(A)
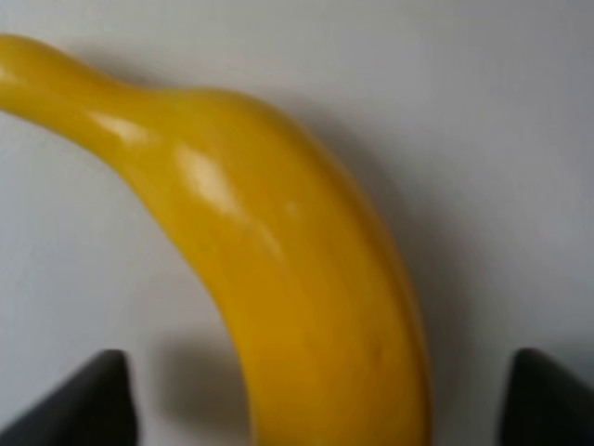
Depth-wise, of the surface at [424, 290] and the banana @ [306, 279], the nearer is the banana @ [306, 279].
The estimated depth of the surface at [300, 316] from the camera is 9 centimetres.
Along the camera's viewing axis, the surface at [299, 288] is 9 centimetres out.
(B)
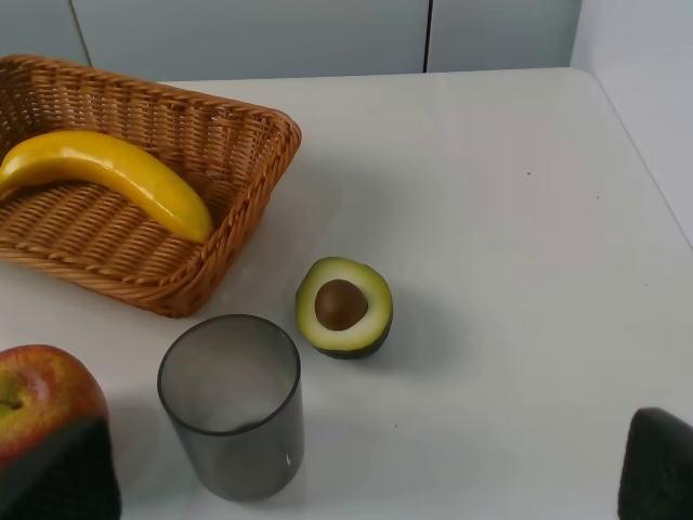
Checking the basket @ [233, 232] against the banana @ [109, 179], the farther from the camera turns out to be the banana.
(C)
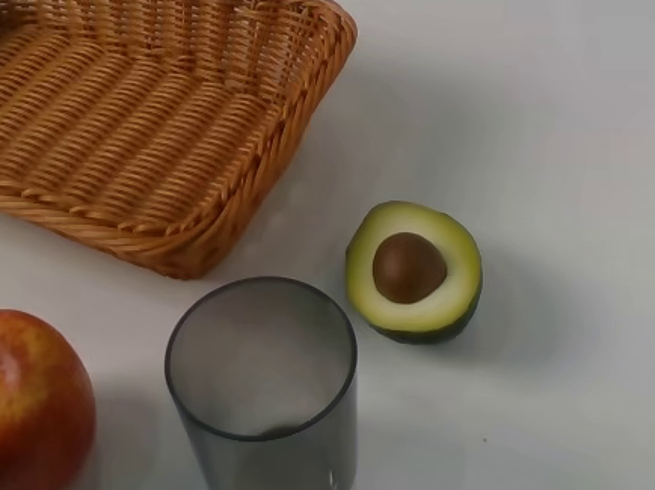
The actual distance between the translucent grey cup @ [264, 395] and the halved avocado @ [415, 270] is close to 9 centimetres.
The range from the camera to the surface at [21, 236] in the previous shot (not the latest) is 49 centimetres.
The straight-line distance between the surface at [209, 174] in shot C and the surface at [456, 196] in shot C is 14 centimetres.
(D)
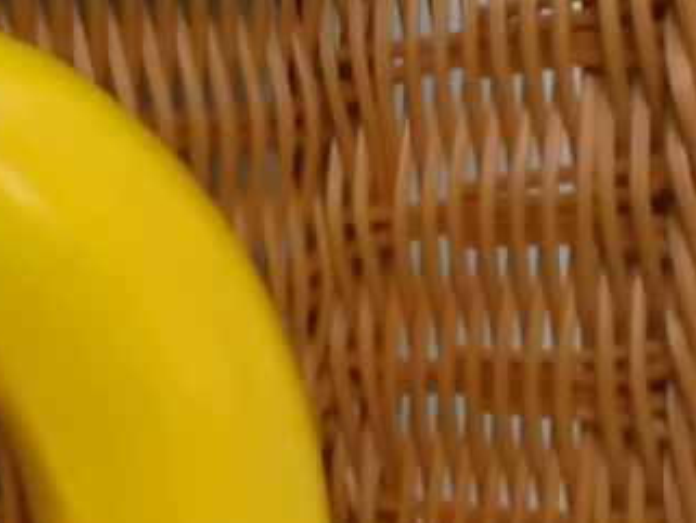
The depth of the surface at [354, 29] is 19 centimetres.
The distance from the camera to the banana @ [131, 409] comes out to 14 centimetres.
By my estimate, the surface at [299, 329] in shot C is 37 centimetres from the camera.
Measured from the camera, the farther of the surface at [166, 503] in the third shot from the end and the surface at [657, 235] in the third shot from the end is the surface at [657, 235] in the third shot from the end.
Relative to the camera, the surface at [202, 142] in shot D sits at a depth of 18 centimetres.
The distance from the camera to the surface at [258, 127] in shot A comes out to 9 centimetres.
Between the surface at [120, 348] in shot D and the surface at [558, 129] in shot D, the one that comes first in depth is the surface at [120, 348] in shot D.
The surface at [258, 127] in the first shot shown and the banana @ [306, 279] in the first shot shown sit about 3 centimetres from each other.
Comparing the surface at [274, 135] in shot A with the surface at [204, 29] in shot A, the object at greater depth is the surface at [204, 29] in shot A.
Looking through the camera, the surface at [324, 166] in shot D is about 20 centimetres away.
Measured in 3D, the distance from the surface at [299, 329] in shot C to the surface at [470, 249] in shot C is 11 centimetres.
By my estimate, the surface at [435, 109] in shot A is 12 centimetres from the camera.
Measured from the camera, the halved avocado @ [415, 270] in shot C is 42 centimetres away.
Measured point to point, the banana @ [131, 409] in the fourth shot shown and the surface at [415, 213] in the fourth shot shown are 7 centimetres apart.
